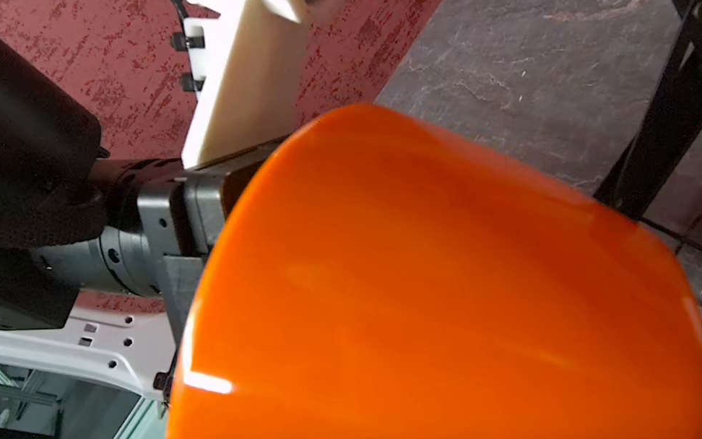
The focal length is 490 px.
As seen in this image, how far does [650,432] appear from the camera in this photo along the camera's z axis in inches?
2.48

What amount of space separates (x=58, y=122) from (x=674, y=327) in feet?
0.65

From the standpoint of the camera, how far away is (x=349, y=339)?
67 mm

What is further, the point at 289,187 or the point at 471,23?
the point at 471,23

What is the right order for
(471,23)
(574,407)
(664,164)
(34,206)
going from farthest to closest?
1. (471,23)
2. (664,164)
3. (34,206)
4. (574,407)

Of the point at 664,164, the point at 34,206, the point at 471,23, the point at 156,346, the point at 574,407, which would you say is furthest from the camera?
the point at 471,23

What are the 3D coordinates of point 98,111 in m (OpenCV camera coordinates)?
(-0.303, -0.124, 0.643)

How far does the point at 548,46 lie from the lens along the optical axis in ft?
1.51

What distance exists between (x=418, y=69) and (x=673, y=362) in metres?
0.60

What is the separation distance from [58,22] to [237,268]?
644mm

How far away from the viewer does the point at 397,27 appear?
72.1 cm

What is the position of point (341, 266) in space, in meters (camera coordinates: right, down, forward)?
(-0.001, 0.006, 0.070)

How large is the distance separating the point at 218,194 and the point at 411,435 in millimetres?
94

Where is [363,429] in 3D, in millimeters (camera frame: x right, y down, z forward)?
(2, 26, 64)

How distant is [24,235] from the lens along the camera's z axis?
0.19 meters

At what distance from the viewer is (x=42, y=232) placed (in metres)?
0.19

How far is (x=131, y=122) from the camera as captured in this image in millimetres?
659

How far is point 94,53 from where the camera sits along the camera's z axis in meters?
0.62

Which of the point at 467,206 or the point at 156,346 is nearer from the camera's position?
the point at 467,206

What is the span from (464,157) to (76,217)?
0.16 meters

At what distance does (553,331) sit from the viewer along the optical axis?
2.64 inches

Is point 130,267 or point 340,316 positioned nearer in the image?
point 340,316
